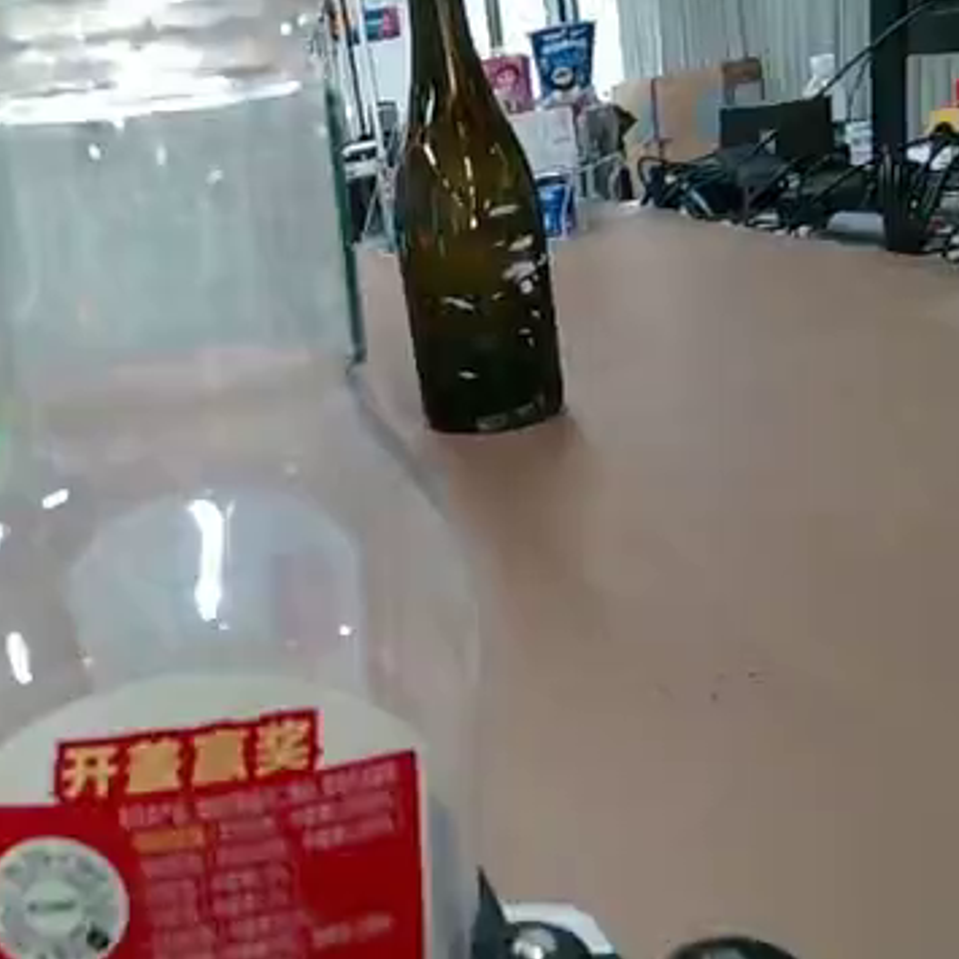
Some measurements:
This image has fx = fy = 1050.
What's the z-distance of the label seen at 201,884 from the camera? Report lengths in cm. Roughly is fine. Format: JSON
=> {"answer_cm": 9}
